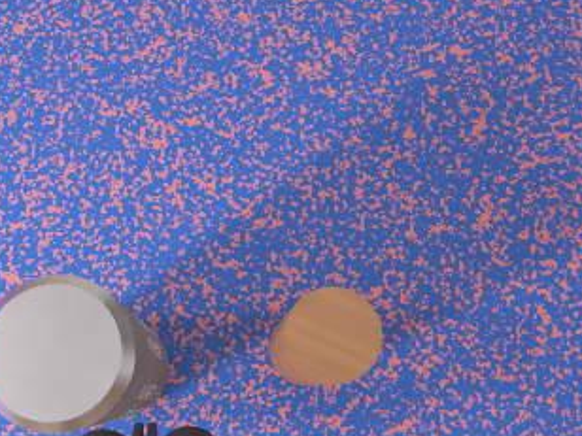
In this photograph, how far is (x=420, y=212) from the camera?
36.2 cm

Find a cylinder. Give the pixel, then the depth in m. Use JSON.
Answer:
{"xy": [325, 338], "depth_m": 0.250}

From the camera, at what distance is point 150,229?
343mm

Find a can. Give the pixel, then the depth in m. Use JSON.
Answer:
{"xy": [67, 357], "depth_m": 0.192}

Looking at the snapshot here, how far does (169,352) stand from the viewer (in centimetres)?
32.5

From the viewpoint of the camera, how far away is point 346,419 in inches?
12.83
